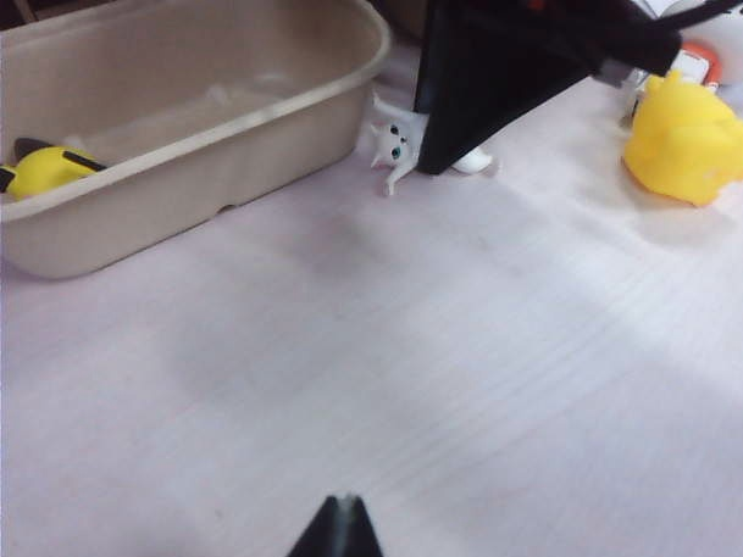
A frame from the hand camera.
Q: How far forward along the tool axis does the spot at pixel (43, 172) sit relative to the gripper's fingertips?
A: 12.9cm
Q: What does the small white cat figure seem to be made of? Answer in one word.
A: Plastic
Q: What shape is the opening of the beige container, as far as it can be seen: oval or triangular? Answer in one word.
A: Oval
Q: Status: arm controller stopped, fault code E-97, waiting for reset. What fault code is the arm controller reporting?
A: Fault code E-97
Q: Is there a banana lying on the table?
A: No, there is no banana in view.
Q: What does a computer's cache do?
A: A cache keeps recently or often used data close at hand so it can be reached faster.
